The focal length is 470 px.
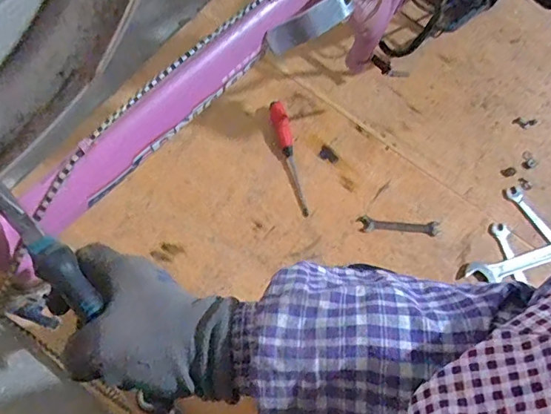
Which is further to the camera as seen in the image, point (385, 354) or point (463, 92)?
point (463, 92)

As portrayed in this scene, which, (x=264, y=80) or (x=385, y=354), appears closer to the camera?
(x=385, y=354)

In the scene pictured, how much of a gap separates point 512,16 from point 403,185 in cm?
45.5

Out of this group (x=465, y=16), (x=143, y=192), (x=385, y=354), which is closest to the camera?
(x=385, y=354)

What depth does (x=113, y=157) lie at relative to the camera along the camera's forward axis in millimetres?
379

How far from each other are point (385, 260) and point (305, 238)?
5.87 inches

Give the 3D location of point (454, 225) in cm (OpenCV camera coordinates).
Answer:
(32.5, 3.3, 86.2)

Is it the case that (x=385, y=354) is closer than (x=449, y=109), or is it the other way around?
(x=385, y=354)

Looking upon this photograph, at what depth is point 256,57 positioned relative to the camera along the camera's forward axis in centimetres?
42.6

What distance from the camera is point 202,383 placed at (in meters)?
0.283

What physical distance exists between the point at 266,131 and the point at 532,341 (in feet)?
2.390

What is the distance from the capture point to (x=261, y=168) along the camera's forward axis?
89.3cm

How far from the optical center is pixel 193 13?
3.328 feet

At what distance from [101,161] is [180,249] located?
467 millimetres

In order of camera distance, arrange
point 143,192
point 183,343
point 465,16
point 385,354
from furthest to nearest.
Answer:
1. point 465,16
2. point 143,192
3. point 183,343
4. point 385,354

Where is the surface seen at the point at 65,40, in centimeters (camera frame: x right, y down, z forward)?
(-12.2, -9.6, 27.5)

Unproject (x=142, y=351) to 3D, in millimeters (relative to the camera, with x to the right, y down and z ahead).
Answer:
(-76, 83, 272)

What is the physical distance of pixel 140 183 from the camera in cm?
87.5

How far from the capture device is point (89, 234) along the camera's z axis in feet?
2.817

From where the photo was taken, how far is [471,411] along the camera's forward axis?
210mm

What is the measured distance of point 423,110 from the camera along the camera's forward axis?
94.0 cm

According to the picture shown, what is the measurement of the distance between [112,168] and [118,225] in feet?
1.567

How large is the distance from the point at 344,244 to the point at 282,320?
0.597 m
